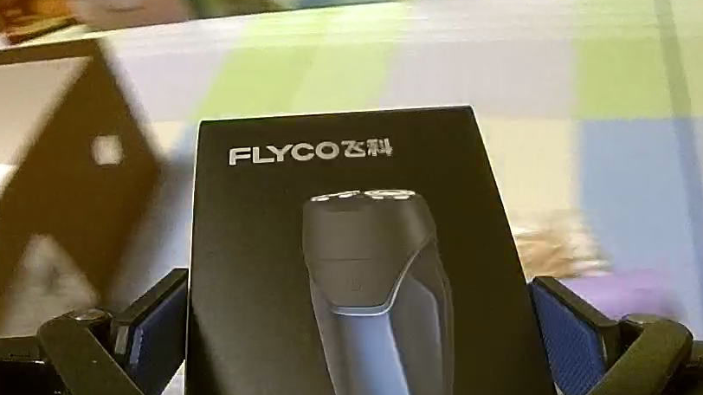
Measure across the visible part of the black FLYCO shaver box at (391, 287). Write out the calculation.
Real span ≈ 6.9 cm
Edges: (191, 279), (527, 293)
Span in pixels = √((527 − 191)² + (293 − 279)²) = 336 px
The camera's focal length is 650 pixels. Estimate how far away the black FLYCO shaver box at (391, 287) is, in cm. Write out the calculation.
Distance from the camera = focal length × real span ÷ span in pixels = 650 × 6.9 ÷ 336 = 13.3 cm
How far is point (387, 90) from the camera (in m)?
0.485
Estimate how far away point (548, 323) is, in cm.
11.8
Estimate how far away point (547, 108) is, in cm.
43.7
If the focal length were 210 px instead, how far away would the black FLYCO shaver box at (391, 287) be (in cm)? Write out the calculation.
Distance from the camera = focal length × real span ÷ span in pixels = 210 × 6.9 ÷ 336 = 4.3 cm
